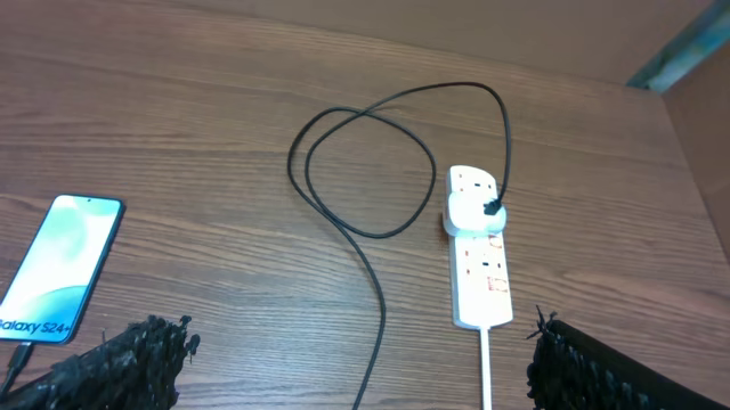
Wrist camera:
Identify whether the phone is left or right of the gripper in the image. -> Left.
Forward gap along the tool axis between gripper tips and the phone in m? -> 0.23 m.
